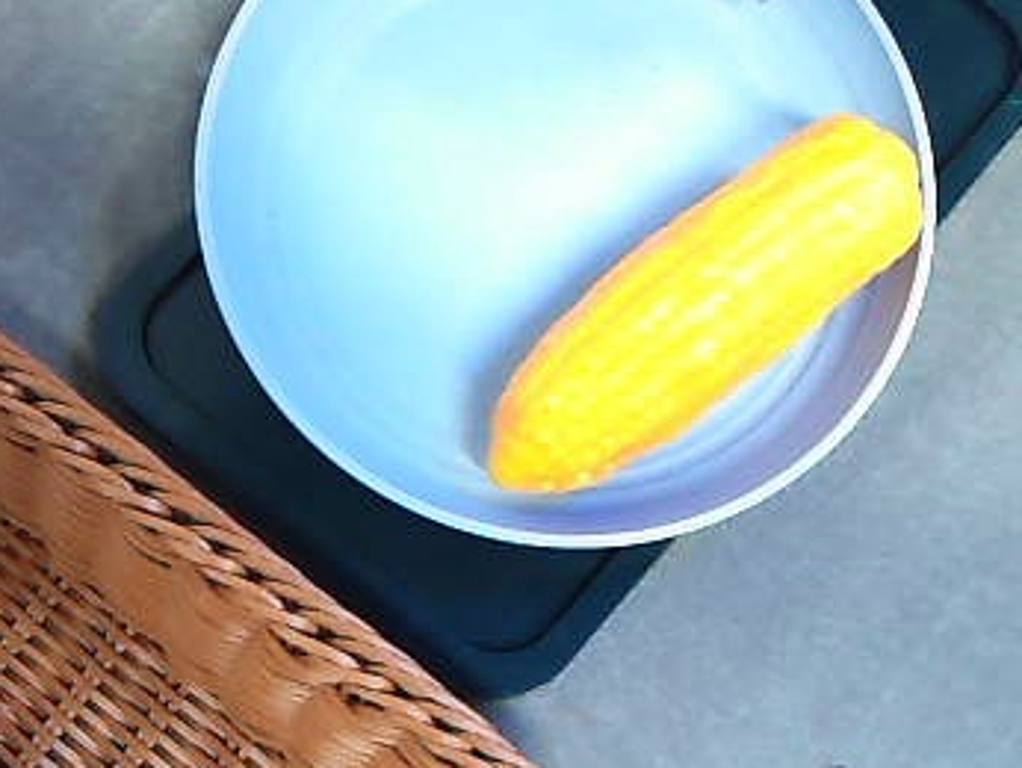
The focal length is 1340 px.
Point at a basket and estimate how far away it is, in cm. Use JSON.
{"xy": [39, 592], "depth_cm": 35.9}
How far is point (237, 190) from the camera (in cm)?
37.2
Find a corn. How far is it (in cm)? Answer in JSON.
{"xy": [754, 267], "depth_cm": 34.7}
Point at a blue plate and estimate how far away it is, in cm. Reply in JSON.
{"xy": [512, 54], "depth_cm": 40.4}
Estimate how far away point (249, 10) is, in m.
0.371
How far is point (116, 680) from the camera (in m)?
0.358
